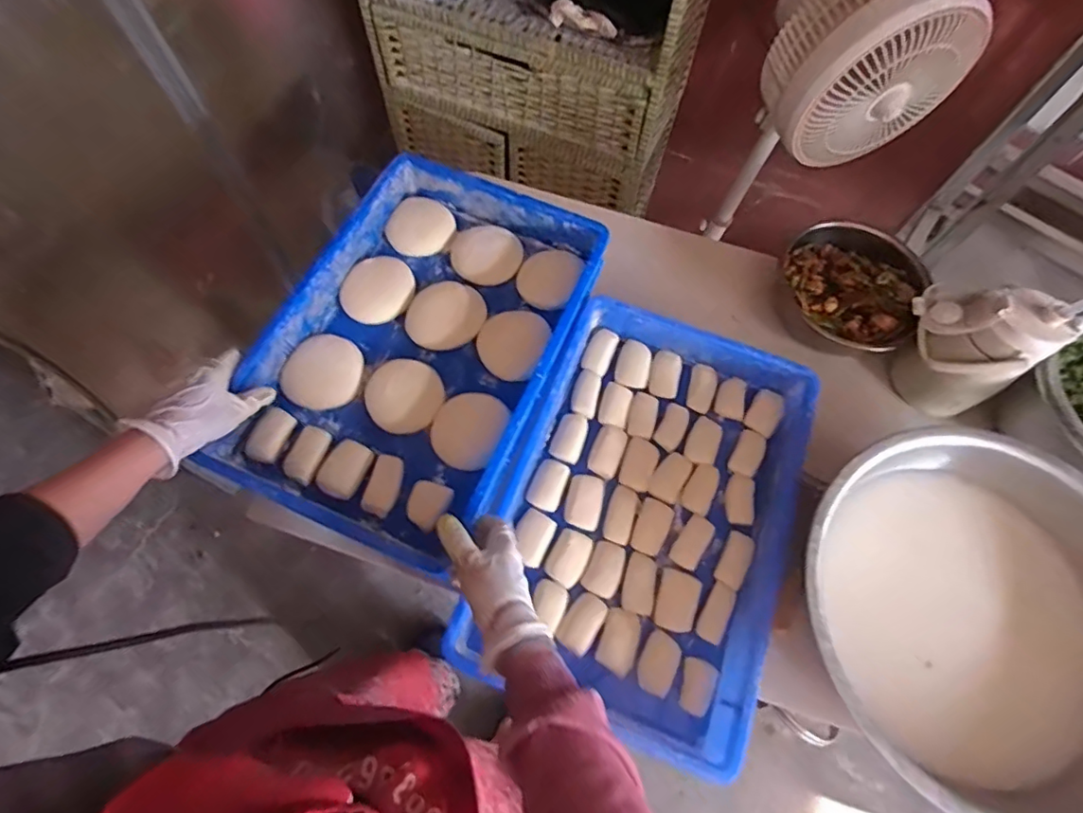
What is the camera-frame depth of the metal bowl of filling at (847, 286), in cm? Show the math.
Edges: (782, 280), (931, 280)
Physical size across the line of sight ≈ 20.5 cm
Size in pixels = 931 - 782 = 149 px
Focal length ≈ 540 px
Distance = focal length * physical size / size in pixels = 540 * 20.5 / 149 = 74.3 cm
